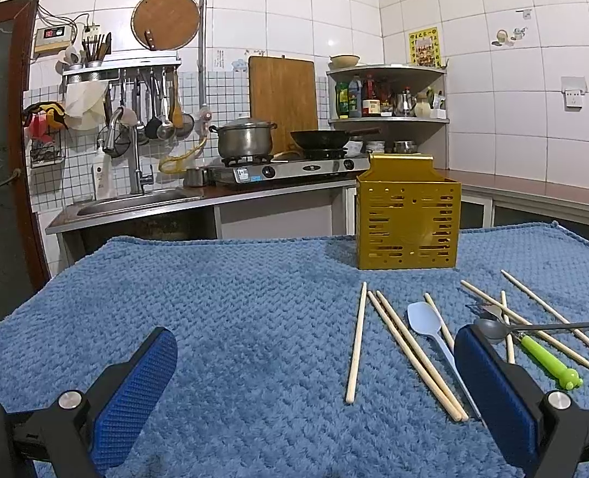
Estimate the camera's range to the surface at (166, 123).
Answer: 1.44 m
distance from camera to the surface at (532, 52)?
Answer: 1.26 m
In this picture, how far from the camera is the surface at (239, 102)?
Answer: 1.72 m
